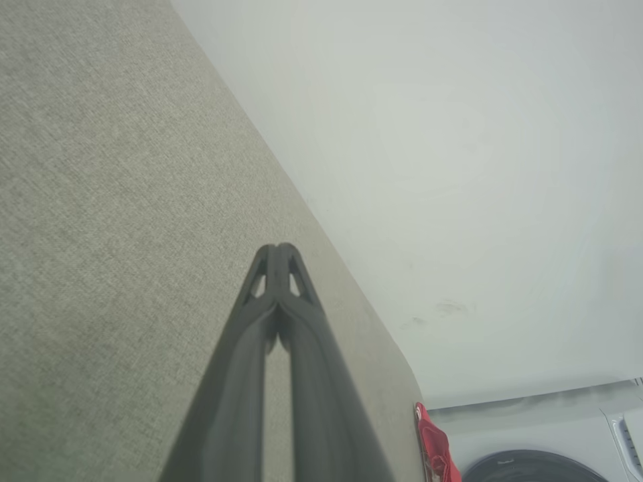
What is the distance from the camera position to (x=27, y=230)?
129mm

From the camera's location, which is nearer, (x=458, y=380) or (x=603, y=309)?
(x=603, y=309)

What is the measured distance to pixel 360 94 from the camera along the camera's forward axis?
58.3 cm

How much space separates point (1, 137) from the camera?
0.423ft

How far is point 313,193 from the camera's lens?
70.3 centimetres

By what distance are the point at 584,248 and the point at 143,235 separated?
2.938ft

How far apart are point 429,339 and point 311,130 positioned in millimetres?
697

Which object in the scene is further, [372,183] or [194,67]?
[372,183]

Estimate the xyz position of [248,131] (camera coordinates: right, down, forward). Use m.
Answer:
(-0.082, -0.123, 0.355)

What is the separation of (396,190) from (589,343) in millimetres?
722

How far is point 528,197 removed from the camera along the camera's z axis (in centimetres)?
69.3

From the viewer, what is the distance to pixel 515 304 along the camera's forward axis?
0.87 meters

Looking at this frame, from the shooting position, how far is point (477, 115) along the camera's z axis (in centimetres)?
60.1

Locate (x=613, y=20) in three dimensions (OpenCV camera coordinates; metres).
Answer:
(0.455, -0.343, 0.508)

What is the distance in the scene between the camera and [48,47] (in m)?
0.16

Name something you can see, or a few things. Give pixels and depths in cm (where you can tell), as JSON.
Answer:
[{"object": "white front-loading washing machine", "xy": [546, 425]}, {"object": "grey padded table", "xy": [29, 200], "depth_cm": 13.3}]

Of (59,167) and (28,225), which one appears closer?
(28,225)

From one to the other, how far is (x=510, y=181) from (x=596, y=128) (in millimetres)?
162
